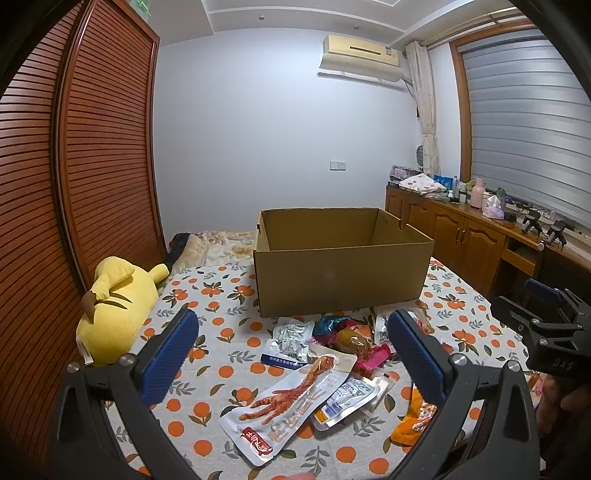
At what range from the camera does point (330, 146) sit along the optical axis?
210.1 cm

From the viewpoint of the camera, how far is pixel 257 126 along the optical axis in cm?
192.6

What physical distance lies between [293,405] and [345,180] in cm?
228.8

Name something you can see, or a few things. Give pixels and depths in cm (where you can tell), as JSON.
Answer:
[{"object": "slatted wooden wardrobe", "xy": [74, 184]}, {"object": "open brown cardboard box", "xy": [341, 275], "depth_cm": 34.3}, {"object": "yellow plush toy", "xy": [116, 310], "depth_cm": 41.3}, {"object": "brown sweet", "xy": [351, 339], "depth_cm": 27.1}, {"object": "clear chicken-foot packet", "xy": [291, 402]}, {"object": "silver-and-blue packet", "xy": [290, 341], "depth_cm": 29.3}]

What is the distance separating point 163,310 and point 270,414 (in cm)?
28.6

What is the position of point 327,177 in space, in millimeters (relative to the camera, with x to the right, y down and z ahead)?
(342, -687, 2221)

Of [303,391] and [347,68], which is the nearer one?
[303,391]

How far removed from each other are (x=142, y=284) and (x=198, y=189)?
1692 mm

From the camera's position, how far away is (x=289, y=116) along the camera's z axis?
193.1 centimetres

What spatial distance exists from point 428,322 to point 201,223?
2256mm

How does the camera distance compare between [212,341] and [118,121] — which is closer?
[212,341]

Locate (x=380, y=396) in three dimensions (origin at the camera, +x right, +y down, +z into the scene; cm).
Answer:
(9.9, 17.3, 20.3)

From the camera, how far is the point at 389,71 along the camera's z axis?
167.6 cm

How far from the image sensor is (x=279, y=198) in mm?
2236

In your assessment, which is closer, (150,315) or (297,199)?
(150,315)

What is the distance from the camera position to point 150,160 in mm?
1037

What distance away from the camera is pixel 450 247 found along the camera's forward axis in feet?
4.70

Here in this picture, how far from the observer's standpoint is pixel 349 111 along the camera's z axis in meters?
1.97
